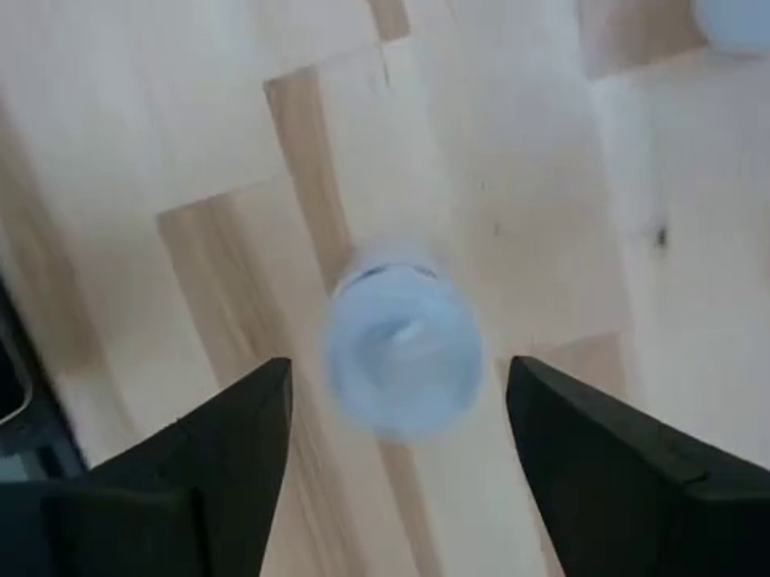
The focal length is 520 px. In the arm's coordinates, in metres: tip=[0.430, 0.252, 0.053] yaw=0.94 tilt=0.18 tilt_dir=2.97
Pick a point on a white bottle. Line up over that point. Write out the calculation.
White bottle: at (749, 26)
Spot straight below the gripper: (400, 318)
Gap right in the picture ≈ 0.089 m
Gap up in the picture ≈ 0.081 m
Picture right, in the arm's axes = (cos(yaw), sin(yaw)) = (cos(0.94), sin(0.94)) = (0.590, 0.808)
Picture up, in the arm's axes = (-sin(yaw), cos(yaw)) = (-0.808, 0.590)
Move = gap right * picture right + gap up * picture up = 0.089 * (0.590, 0.808) + 0.081 * (-0.808, 0.590) = (-0.013, 0.120) m
Goal = tip + move = (0.430, 0.252) + (-0.013, 0.120) = (0.417, 0.372) m
Length of the move = sqrt((-0.013)^2 + 0.120^2) = 0.121 m
Lined up before moving (within 0.02 m)? 0.121 >= 0.02, so no
